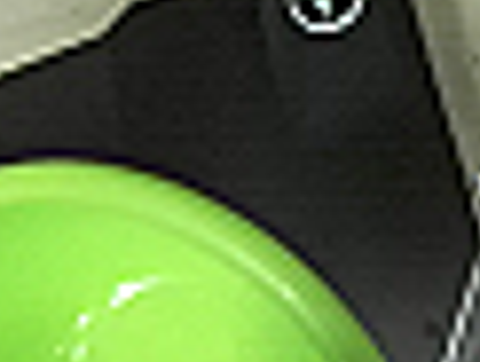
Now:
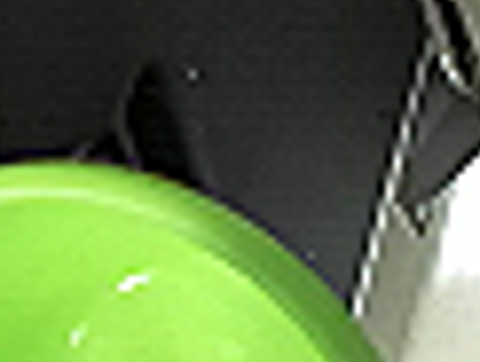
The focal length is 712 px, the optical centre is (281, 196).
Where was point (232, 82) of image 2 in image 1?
hidden
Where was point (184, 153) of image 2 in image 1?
out of view
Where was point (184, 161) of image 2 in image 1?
out of view
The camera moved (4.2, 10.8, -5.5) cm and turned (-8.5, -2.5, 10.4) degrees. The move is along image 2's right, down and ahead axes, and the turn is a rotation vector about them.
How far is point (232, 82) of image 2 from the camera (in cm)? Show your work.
Same point in image 1: hidden, so can't triangulate
Estimated depth ≈ 52.7 cm
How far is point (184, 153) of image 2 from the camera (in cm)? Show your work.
Same point in image 1: out of view, so can't triangulate
Estimated depth ≈ 54.5 cm
